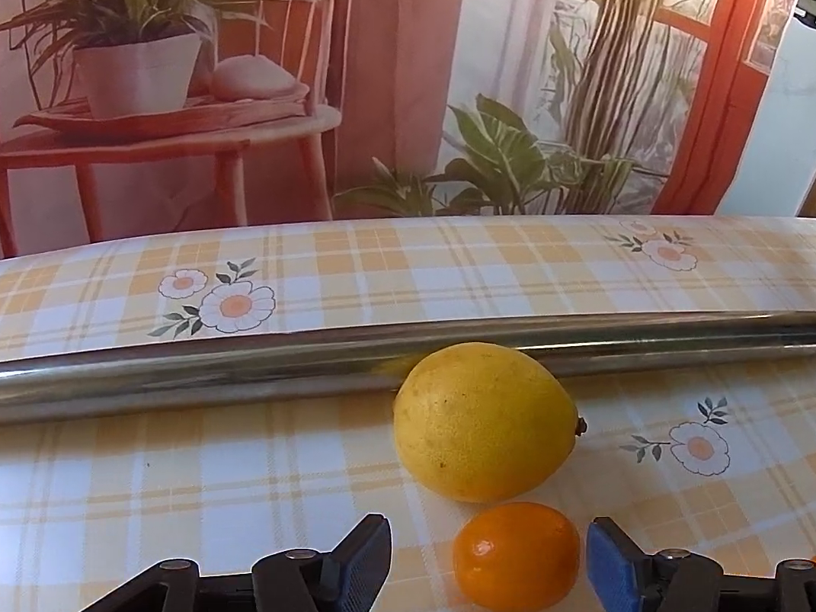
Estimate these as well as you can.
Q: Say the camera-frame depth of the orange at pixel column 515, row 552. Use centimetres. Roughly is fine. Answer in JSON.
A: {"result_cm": 16}
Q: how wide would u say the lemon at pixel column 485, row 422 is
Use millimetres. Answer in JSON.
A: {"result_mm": 56}
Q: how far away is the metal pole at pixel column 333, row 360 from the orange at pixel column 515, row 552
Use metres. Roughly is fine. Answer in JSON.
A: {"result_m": 0.10}
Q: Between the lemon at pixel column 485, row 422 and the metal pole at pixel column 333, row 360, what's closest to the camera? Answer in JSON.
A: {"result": "lemon"}
